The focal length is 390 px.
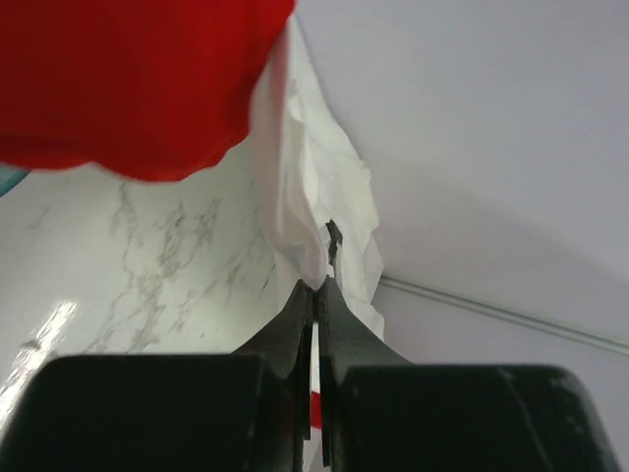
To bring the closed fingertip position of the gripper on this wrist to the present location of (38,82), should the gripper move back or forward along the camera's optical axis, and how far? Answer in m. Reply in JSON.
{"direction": "back", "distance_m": 0.036}

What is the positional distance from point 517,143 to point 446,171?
0.396 ft

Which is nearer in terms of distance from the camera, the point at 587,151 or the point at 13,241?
the point at 13,241

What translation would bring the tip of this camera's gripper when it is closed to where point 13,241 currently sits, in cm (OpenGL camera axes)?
(-18.0, 1.6, -7.6)

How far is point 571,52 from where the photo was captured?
349 mm

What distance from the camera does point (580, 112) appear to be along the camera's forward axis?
39.9 centimetres

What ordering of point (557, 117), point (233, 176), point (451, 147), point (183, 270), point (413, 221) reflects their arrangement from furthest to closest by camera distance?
point (413, 221) → point (451, 147) → point (557, 117) → point (233, 176) → point (183, 270)

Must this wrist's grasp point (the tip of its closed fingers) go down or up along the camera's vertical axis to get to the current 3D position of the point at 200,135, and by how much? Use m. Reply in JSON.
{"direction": "up", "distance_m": 0.059}

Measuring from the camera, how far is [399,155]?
1.954ft

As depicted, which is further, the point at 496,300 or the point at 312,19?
the point at 496,300

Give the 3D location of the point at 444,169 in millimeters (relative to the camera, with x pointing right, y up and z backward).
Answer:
(187, 102, -577)

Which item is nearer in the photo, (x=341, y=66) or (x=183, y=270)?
(x=183, y=270)

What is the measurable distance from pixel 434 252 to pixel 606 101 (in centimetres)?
49.6

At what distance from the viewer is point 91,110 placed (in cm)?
12.3

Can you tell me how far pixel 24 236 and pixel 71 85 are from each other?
6.26 inches

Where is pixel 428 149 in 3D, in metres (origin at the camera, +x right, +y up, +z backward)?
(0.156, 0.126, -0.553)

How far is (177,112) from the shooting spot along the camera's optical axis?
0.14m

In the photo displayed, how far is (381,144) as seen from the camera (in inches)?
23.05

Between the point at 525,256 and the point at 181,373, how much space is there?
2.542 feet

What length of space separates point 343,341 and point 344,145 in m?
0.55

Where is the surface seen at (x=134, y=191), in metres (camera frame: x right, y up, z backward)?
(-0.141, 0.035, -0.290)

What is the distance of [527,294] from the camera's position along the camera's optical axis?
2.746 feet

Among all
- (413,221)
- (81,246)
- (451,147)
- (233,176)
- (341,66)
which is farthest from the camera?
(413,221)

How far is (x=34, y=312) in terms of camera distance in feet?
0.81

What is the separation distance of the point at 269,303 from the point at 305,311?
42.2 centimetres

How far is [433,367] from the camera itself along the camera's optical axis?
33 millimetres

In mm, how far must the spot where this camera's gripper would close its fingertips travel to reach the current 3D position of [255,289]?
337
